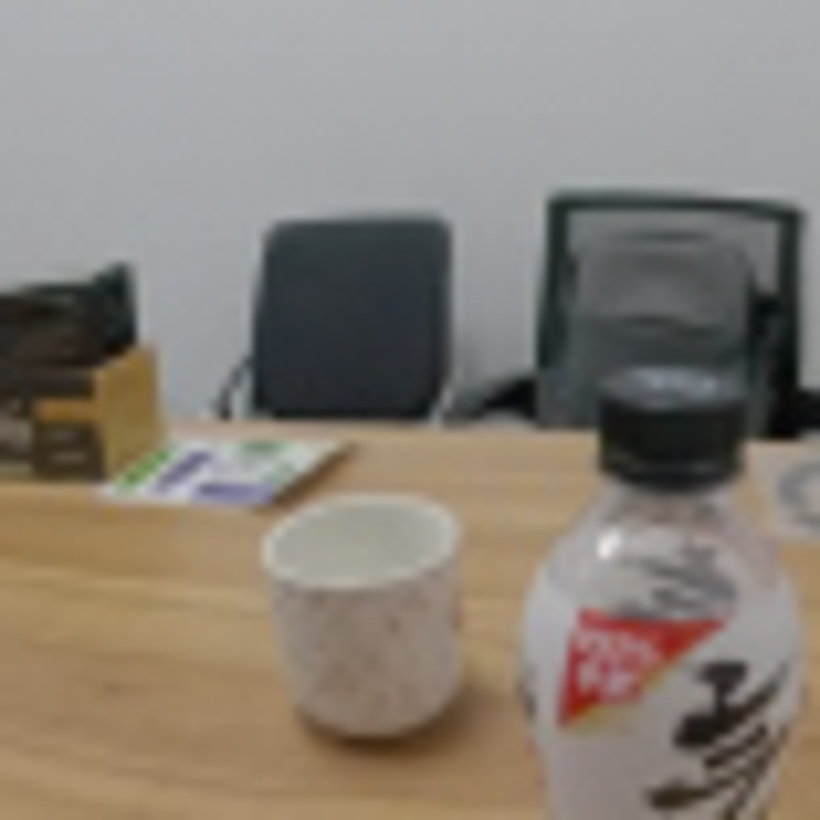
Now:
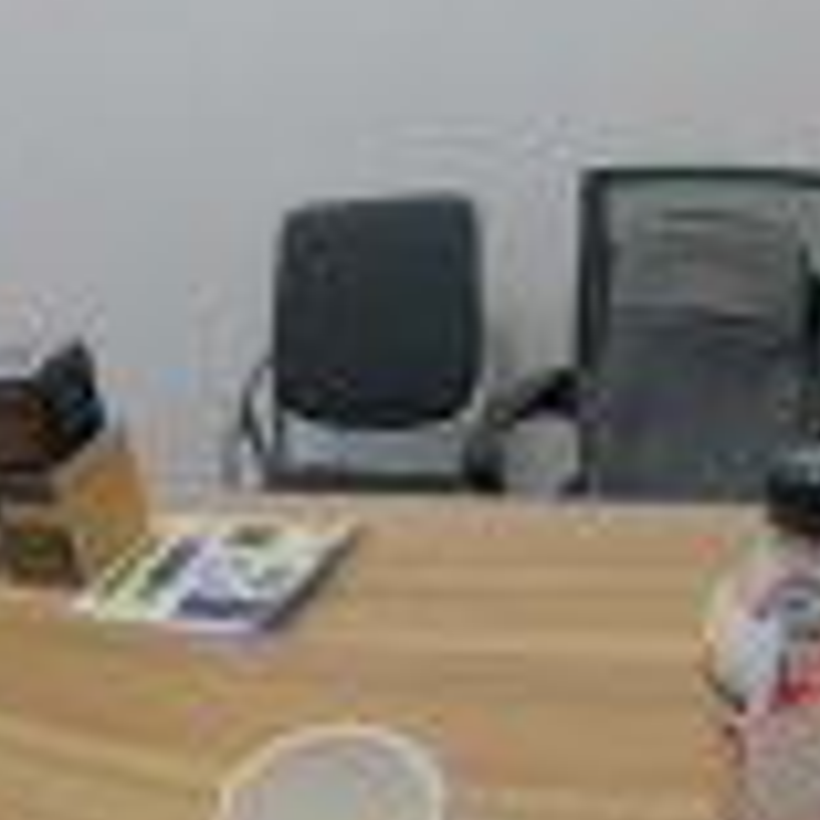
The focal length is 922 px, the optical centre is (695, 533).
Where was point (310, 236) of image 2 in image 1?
[290, 249]
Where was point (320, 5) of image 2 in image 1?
[313, 34]
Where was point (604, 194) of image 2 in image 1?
[567, 217]
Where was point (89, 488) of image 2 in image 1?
[119, 394]
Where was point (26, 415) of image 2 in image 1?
[73, 317]
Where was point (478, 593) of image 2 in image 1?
[464, 486]
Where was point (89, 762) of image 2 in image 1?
[113, 592]
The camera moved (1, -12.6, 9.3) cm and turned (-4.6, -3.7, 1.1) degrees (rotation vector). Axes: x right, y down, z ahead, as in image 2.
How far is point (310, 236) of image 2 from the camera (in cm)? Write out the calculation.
Same point in image 1: (290, 249)
Lens distortion: too large to triangulate
Depth by eye ≈ 142.6 cm
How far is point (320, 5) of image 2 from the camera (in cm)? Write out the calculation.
Same point in image 1: (313, 34)
Lens distortion: too large to triangulate
Depth by eye ≈ 143.2 cm
